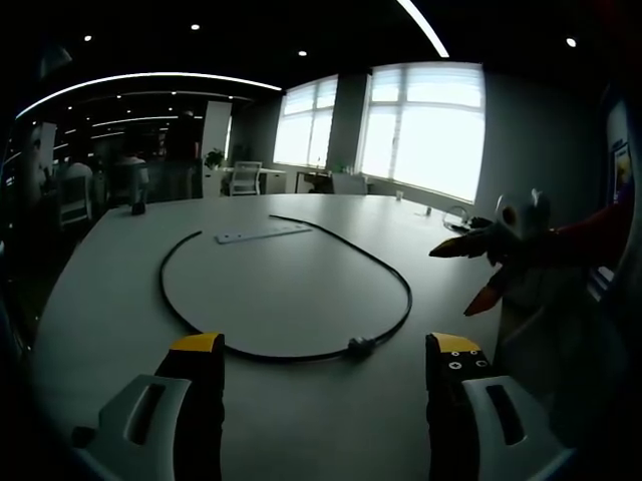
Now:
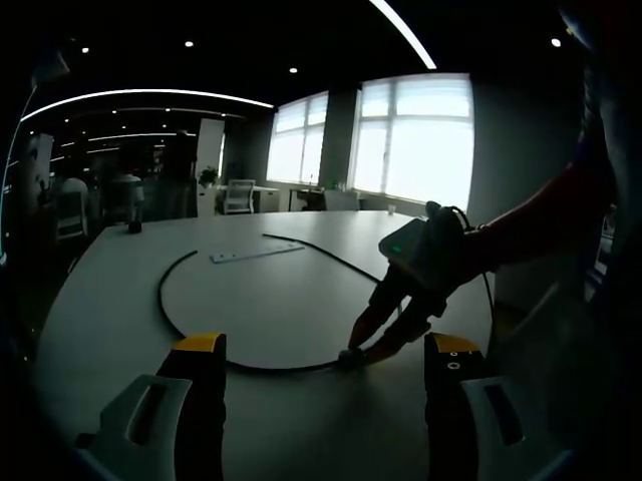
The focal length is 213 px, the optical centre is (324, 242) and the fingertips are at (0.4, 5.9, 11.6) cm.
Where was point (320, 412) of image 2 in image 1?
[323, 405]
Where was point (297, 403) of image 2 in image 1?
[299, 393]
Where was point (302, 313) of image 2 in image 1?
[308, 297]
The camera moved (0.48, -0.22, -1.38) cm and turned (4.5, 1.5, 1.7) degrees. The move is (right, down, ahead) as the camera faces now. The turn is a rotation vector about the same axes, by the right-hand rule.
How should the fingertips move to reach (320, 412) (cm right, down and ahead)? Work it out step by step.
In image 1: (323, 405)
Lens distortion: too large to triangulate
Depth ≈ 16.8 cm
Right of the camera ≈ -0.4 cm
Down from the camera ≈ 17.5 cm
From the fingertips = (right, down, depth) − fingertips = (-0.4, 17.5, 16.8) − (0.4, 5.9, 11.6) = (-0.8, 11.6, 5.2) cm
If I closed now, would that point be between the fingertips? no
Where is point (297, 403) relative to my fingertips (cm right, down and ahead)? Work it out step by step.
In image 1: (299, 393)
Lens distortion: too large to triangulate
Depth ≈ 17.6 cm
Right of the camera ≈ -2.9 cm
Down from the camera ≈ 16.9 cm
From the fingertips = (right, down, depth) − fingertips = (-2.9, 16.9, 17.6) − (0.4, 5.9, 11.6) = (-3.3, 11.0, 6.0) cm
If I closed now, would that point be between the fingertips? no
